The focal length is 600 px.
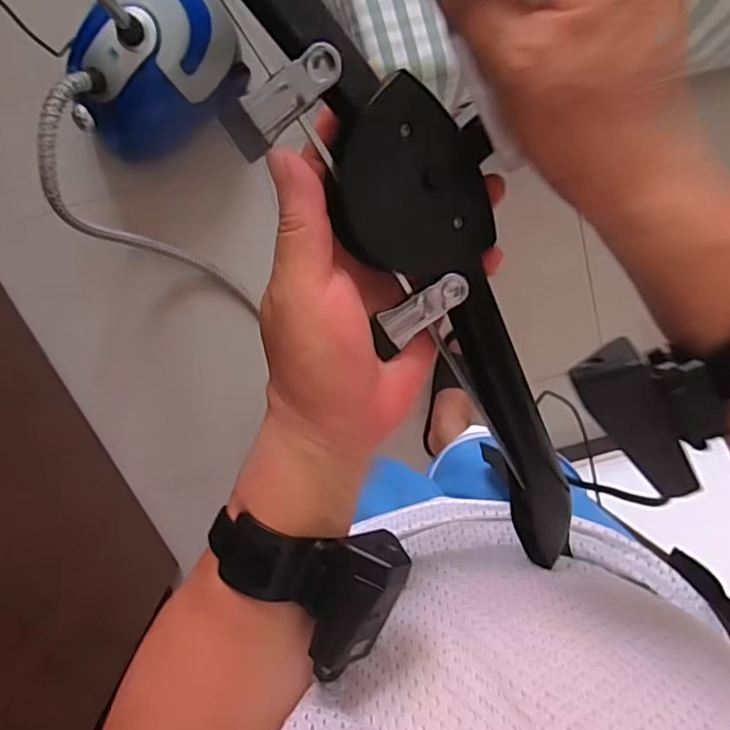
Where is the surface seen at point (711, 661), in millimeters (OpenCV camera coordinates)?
(178, 154, 303)

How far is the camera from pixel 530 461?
1.119 feet

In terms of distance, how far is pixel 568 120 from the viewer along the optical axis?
25.2 centimetres

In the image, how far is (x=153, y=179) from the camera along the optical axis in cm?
121.3

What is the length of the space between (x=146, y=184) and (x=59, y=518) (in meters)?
0.665

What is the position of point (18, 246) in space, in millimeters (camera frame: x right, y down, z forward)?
(-711, -237, 1238)

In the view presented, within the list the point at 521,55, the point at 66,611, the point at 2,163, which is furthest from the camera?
the point at 2,163

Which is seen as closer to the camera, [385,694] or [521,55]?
[521,55]

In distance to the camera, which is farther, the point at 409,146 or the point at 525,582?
the point at 525,582

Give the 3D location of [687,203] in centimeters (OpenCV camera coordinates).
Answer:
(12.2, -5.9, 24.6)

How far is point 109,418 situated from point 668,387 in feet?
4.130

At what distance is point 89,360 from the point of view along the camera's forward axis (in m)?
1.287

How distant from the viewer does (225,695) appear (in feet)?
0.931

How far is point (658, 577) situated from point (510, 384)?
10.51 inches

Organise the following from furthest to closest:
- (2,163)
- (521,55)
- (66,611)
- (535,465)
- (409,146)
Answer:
(2,163) → (66,611) → (535,465) → (409,146) → (521,55)

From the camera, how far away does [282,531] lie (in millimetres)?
285

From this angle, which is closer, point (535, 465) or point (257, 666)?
point (257, 666)

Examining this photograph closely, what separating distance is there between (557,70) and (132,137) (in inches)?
42.01

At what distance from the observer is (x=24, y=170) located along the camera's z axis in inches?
49.37

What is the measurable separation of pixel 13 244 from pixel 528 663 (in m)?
1.308

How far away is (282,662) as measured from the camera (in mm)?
295

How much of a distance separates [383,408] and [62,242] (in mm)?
1170

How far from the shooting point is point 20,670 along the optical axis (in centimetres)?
85.6
